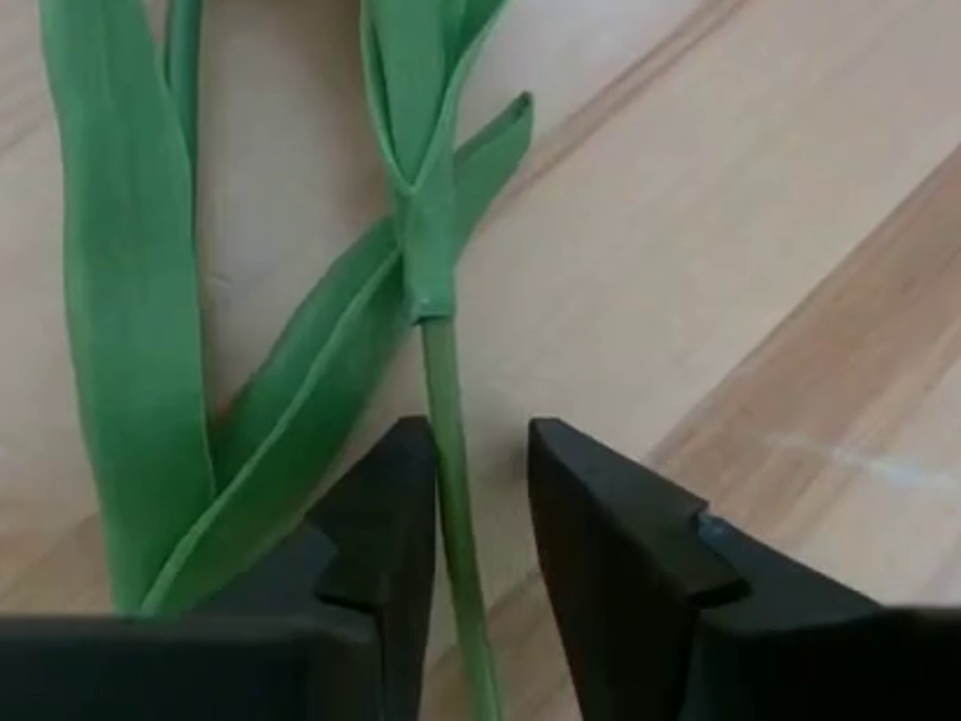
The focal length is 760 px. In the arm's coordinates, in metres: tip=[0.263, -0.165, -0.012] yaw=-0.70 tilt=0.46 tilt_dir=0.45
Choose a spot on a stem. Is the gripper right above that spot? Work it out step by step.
Stem: at (440, 359)
Going straight down, the gripper lands at: (472, 459)
Error right in the picture: about -0.007 m
Error up in the picture: about 0.014 m
Picture right, in the arm's axes = (cos(yaw), sin(yaw)) = (cos(-0.70), sin(-0.70)) = (0.765, -0.644)
Picture up, in the arm's axes = (-sin(yaw), cos(yaw)) = (0.644, 0.765)
Move = error right * picture right + error up * picture up = -0.007 * (0.765, -0.644) + 0.014 * (0.644, 0.765) = (0.004, 0.015) m
New position = tip + move = (0.263, -0.165) + (0.004, 0.015) = (0.267, -0.150) m
Length of the move = sqrt(0.004^2 + 0.015^2) = 0.016 m
Lined up (within 0.02 m)? 0.016 < 0.02, so yes
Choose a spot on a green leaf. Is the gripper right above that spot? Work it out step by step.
Green leaf: at (126, 166)
Going straight down, the gripper lands at: (472, 459)
Error right in the picture: about -0.047 m
Error up in the picture: about 0.037 m
Picture right, in the arm's axes = (cos(yaw), sin(yaw)) = (cos(-0.70), sin(-0.70)) = (0.765, -0.644)
Picture up, in the arm's axes = (-sin(yaw), cos(yaw)) = (0.644, 0.765)
Move = error right * picture right + error up * picture up = -0.047 * (0.765, -0.644) + 0.037 * (0.644, 0.765) = (-0.012, 0.059) m
New position = tip + move = (0.263, -0.165) + (-0.012, 0.059) = (0.251, -0.106) m
Length of the move = sqrt((-0.012)^2 + 0.059^2) = 0.060 m
Lined up (within 0.02 m)? 0.060 >= 0.02, so no
